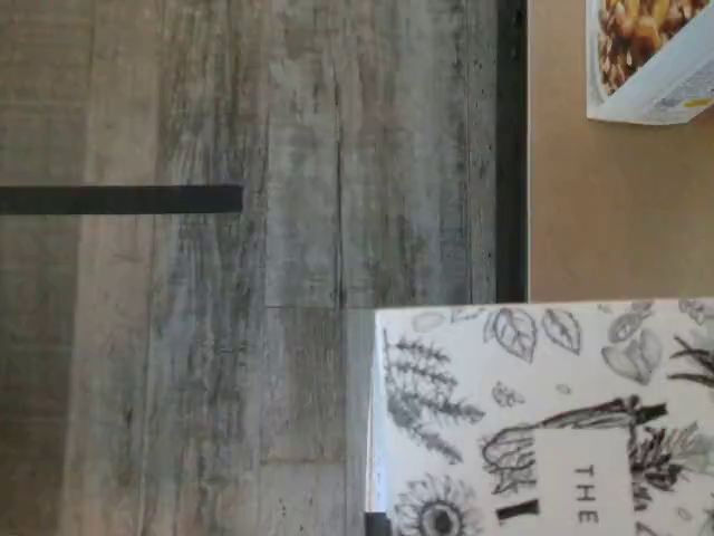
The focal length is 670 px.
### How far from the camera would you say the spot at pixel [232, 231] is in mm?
437 mm

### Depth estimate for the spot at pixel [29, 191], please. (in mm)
435 mm

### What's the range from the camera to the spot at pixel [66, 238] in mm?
432 mm

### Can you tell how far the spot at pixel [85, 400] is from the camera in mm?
420 mm

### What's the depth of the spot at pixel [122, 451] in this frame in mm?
417 mm

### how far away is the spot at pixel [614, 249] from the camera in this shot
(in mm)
371 mm

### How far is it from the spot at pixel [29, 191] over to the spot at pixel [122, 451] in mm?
176 mm

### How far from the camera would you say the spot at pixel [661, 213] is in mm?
374 mm

